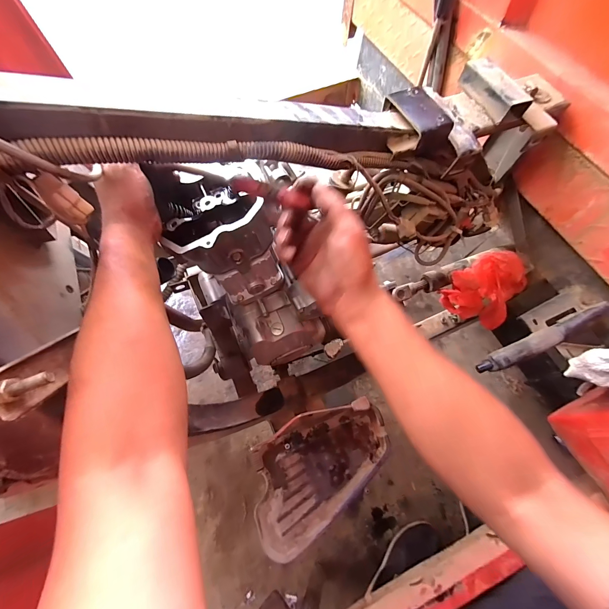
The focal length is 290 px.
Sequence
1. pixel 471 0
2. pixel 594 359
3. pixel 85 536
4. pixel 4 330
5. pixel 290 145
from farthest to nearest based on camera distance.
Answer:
pixel 471 0, pixel 594 359, pixel 290 145, pixel 4 330, pixel 85 536

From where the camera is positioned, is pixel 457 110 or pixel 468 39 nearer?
pixel 457 110

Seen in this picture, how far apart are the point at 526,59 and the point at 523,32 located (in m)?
0.059

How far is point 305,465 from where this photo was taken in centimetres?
58.4

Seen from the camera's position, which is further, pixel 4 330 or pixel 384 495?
pixel 384 495

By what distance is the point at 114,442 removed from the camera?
214 millimetres

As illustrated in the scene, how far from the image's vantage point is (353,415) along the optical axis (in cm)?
65.8

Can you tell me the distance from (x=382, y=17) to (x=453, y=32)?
252 millimetres

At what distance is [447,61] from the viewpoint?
0.618 m

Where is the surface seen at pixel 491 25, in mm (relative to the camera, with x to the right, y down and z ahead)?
(332, -494, 516)

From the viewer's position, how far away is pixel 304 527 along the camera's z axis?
0.531 meters

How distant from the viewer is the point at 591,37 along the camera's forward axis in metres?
0.459

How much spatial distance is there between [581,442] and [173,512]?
0.606 metres

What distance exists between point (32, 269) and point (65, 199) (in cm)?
8.8

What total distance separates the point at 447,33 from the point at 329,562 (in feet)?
4.100

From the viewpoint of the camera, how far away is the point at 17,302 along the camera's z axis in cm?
25.5

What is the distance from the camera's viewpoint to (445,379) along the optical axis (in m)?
0.285

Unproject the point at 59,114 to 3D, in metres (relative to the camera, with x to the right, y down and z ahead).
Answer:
(-0.182, -0.141, 0.217)

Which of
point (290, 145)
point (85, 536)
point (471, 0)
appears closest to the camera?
point (85, 536)

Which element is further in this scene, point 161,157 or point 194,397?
point 194,397

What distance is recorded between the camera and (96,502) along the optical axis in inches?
7.31

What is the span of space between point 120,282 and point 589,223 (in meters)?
0.703

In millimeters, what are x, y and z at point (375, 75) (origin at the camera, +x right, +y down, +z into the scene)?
(208, -673, 856)
